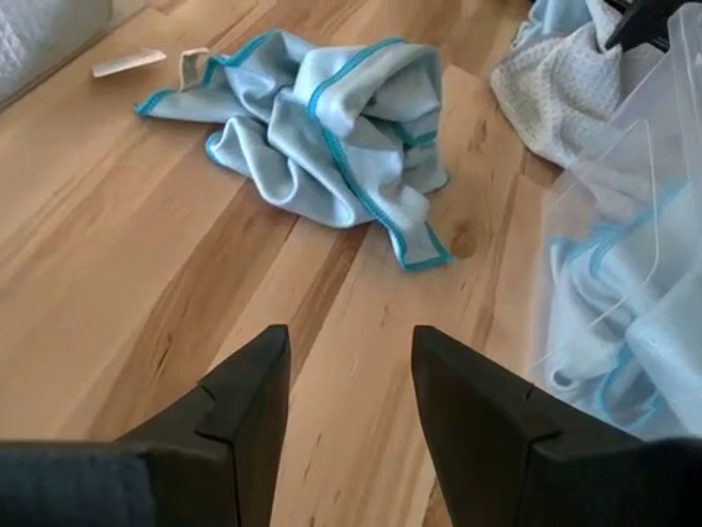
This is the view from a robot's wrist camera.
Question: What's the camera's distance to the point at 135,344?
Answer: 23.6 cm.

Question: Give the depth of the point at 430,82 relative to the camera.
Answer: 33.0 cm.

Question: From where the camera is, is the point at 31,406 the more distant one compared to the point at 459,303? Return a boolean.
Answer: False

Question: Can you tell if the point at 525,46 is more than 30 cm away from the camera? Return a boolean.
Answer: True

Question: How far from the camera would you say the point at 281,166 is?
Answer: 30.4 cm.

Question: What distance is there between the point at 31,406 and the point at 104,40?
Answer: 26.6 cm.

